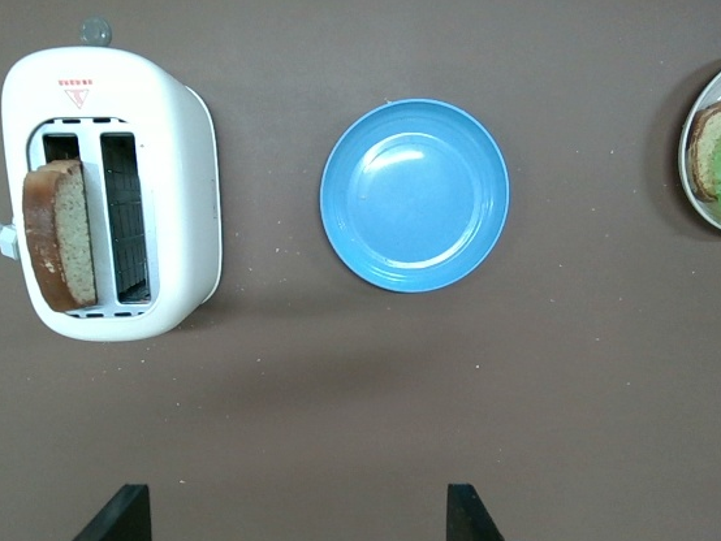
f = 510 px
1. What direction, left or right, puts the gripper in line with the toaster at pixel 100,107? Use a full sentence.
To center on the toaster at pixel 100,107, the arm must translate left.
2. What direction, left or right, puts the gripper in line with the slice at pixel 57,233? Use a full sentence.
To center on the slice at pixel 57,233, the arm must translate left.
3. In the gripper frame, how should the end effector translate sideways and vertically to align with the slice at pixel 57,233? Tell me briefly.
You'd move 17.1 cm to the left and 9.4 cm up.
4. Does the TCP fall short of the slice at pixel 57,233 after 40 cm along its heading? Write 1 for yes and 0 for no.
0
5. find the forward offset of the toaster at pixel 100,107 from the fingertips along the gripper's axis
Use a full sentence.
The axial distance from the jaws to the toaster at pixel 100,107 is 21.5 cm.
